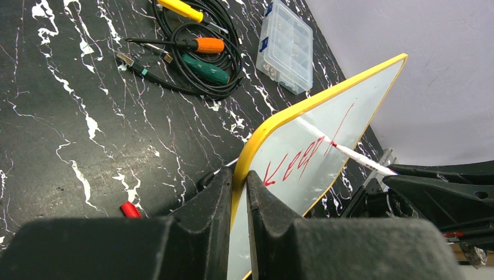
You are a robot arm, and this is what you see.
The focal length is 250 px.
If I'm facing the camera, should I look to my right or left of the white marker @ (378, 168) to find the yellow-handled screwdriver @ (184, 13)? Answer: right
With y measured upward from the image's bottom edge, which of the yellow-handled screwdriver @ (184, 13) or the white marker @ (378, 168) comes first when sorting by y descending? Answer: the yellow-handled screwdriver
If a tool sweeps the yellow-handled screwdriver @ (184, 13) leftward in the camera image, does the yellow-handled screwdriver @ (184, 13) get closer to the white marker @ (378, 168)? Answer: no
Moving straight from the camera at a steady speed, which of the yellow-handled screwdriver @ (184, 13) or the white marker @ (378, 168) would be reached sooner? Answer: the white marker
